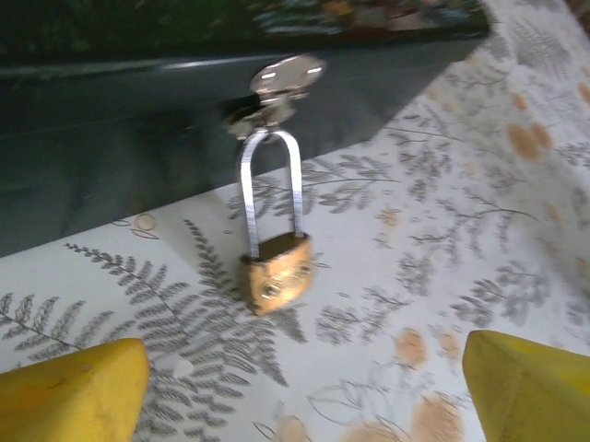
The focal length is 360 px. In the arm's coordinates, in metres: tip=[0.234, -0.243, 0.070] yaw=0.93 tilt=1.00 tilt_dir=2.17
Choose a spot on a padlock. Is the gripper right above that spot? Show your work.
Padlock: pixel (277, 277)
Where the gripper would land: (239, 369)
Offset right in the image ≈ 0.007 m
Offset up in the image ≈ 0.031 m
Image right, in the arm's axes = (cos(yaw), sin(yaw)) = (cos(0.93), sin(0.93)) = (0.598, 0.802)
Image up, in the arm's axes = (-sin(yaw), cos(yaw)) = (-0.802, 0.598)
Move = offset right × image right + offset up × image up = 0.007 × (0.598, 0.802) + 0.031 × (-0.802, 0.598) = (-0.021, 0.024) m
Target = tip + move = (0.234, -0.243) + (-0.021, 0.024) = (0.213, -0.219) m
Distance to move = √((-0.021)² + 0.024²) = 0.032 m
Lined up (within 0.02 m)? 0.032 ≥ 0.02, so no
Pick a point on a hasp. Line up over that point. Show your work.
Hasp: pixel (281, 83)
Where the gripper would land: (239, 369)
Offset right in the image ≈ -0.018 m, after correcting for the viewing angle (in raw pixels, the point is right of the landing spot)
Offset up in the image ≈ 0.065 m
Image right, in the arm's axes = (cos(yaw), sin(yaw)) = (cos(0.93), sin(0.93)) = (0.598, 0.802)
Image up, in the arm's axes = (-sin(yaw), cos(yaw)) = (-0.802, 0.598)
Move = offset right × image right + offset up × image up = -0.018 × (0.598, 0.802) + 0.065 × (-0.802, 0.598) = (-0.063, 0.024) m
Target = tip + move = (0.234, -0.243) + (-0.063, 0.024) = (0.171, -0.219) m
Distance to move = √((-0.063)² + 0.024²) = 0.067 m
Already lined up (within 0.02 m)? 0.067 ≥ 0.02, so no
